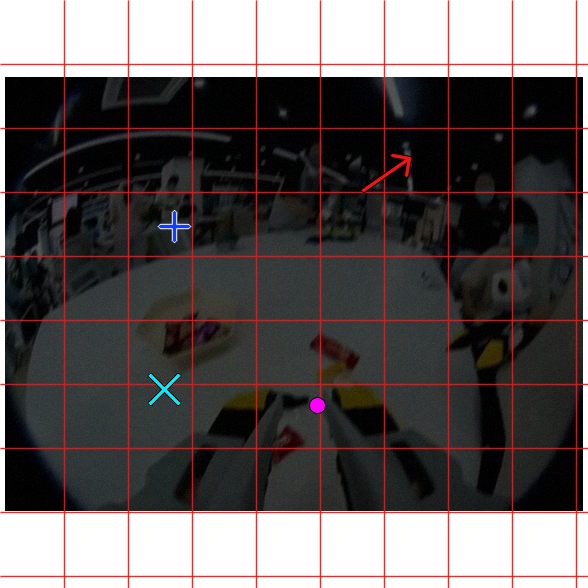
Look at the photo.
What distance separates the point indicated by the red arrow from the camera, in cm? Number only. 292.5
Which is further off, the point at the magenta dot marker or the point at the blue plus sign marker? point at the blue plus sign marker
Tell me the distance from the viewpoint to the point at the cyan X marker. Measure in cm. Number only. 20.4
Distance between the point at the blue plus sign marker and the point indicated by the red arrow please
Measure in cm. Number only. 479.1
